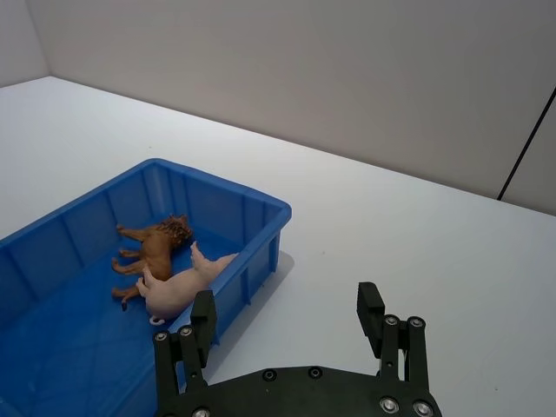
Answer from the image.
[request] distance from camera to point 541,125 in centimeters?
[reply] ~41cm
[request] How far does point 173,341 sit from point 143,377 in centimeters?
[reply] ~7cm
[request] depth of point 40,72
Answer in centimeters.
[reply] ~78cm
